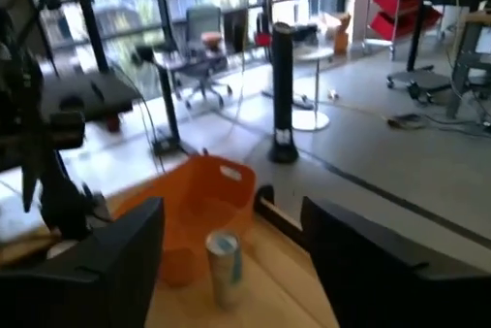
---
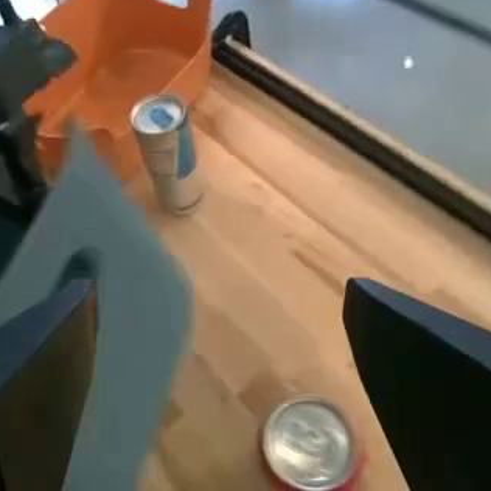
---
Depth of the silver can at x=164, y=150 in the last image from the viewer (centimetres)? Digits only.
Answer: 47.2
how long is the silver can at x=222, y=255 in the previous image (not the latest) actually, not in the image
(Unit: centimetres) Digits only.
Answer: 12.3
